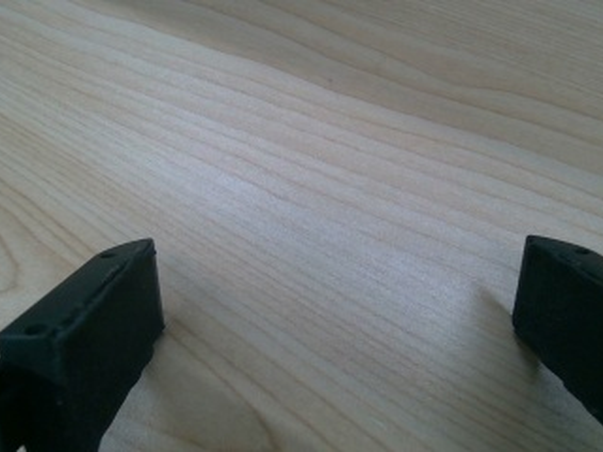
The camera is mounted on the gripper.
Prompt: Which has the lower depth value, pixel (89, 292) or pixel (328, 80)?
Response: Pixel (89, 292).

Prompt: Is it more than 30 cm from the camera to pixel (532, 179)?
Response: No.

Prompt: Depth-wise, which is further back, pixel (541, 277) or pixel (91, 98)?
Response: Pixel (91, 98).

Prompt: What's the depth to pixel (293, 102), in centimeters? A rough figure will do.
Response: 13 cm.

Prompt: Pixel (89, 292) is how far from pixel (541, 277), in centimeters? A rough figure will do.
Response: 8 cm.

Prompt: Is pixel (68, 189) in excess of 24 cm from the lens?
Response: No.

Prompt: how far away is pixel (68, 189) from pixel (532, 179)
I need it in centimeters. A rough figure will do.
Response: 14 cm.

